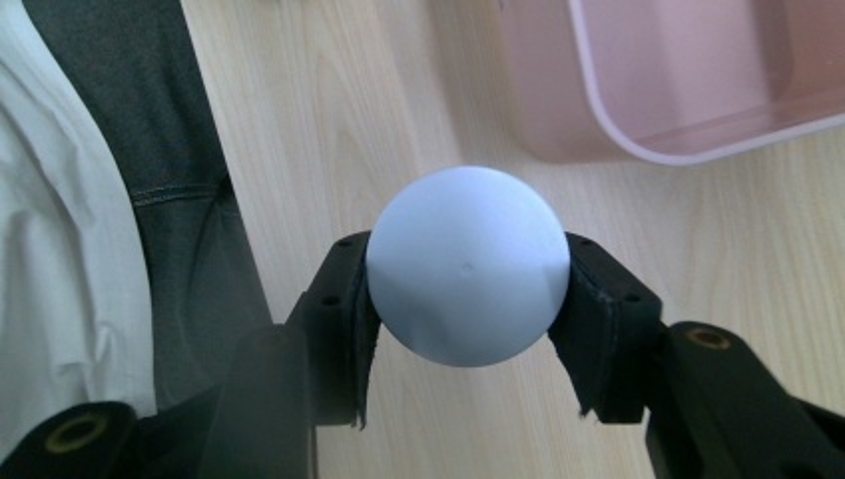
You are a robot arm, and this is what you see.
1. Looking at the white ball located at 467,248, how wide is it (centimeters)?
Approx. 4.0 centimeters
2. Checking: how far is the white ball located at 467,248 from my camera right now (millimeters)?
Approx. 83 millimeters
